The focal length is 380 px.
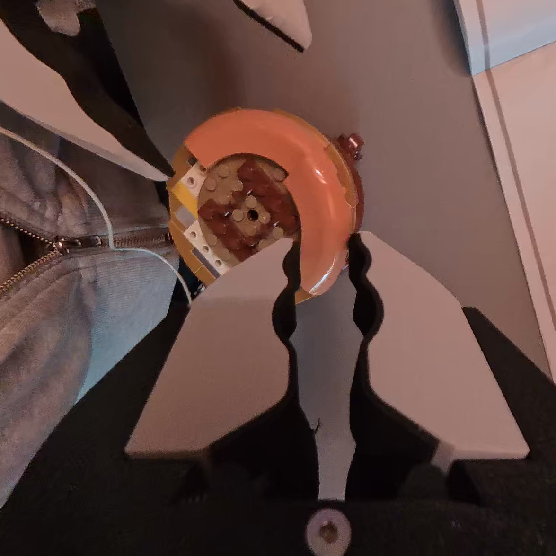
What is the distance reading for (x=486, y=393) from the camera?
0.222ft

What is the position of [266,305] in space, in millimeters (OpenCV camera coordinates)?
(-2, 7, 95)

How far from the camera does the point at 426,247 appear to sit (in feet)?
0.658

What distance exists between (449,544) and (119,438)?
0.054 m

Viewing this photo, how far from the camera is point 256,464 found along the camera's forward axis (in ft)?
0.239

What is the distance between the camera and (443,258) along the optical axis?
199mm

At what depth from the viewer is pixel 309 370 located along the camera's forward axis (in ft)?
0.821

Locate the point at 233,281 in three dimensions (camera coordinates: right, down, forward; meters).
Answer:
(-0.011, 0.001, 0.105)

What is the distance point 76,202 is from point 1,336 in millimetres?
85

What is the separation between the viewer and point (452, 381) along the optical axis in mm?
71

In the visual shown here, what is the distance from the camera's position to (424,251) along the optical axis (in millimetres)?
202

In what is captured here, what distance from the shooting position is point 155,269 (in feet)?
0.957

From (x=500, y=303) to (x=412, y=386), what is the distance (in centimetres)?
15.9

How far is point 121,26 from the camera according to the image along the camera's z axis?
0.724 feet

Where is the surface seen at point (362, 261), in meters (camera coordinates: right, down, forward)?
(0.026, -0.005, 0.112)
